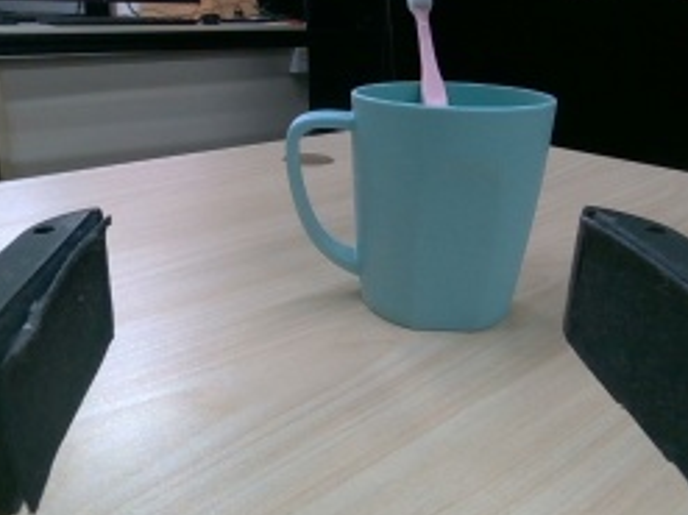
is a 50 mm opening between the fingers too small for the teal mug? Return a boolean. -> True
Which direction, right or left, would a robot push the teal mug to get it to the handle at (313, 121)? -> Left.
